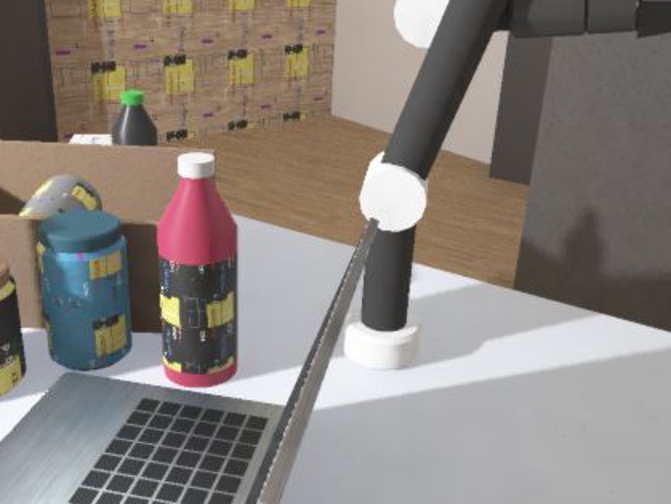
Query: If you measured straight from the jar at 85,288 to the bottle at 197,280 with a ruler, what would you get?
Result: About 10 cm.
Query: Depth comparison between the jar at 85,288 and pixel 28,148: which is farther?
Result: My answer is pixel 28,148.
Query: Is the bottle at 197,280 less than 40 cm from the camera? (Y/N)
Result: N
